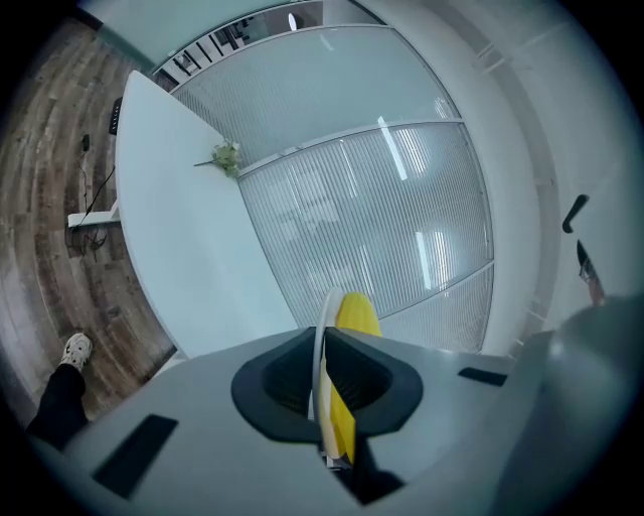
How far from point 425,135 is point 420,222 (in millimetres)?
576

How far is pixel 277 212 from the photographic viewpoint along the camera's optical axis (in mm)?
795

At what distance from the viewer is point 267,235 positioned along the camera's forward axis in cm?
81.8

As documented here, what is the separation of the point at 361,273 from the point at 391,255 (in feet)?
0.69

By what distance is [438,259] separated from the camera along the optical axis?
0.86m

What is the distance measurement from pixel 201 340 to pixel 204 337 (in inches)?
0.48

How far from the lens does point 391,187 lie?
0.77 meters

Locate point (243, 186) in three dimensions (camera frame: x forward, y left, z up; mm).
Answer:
(761, 448, 395)

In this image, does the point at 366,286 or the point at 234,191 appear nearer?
the point at 234,191

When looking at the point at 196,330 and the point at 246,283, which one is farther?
the point at 246,283

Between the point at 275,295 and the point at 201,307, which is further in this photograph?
the point at 275,295

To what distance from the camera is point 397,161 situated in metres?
0.74

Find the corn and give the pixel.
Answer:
[356, 315]

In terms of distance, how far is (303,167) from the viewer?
0.75m

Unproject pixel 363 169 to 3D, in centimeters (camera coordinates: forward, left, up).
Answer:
(75.4, -22.9, 47.7)

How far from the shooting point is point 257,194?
0.77m

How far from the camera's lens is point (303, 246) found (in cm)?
83.4

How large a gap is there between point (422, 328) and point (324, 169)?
1271 mm
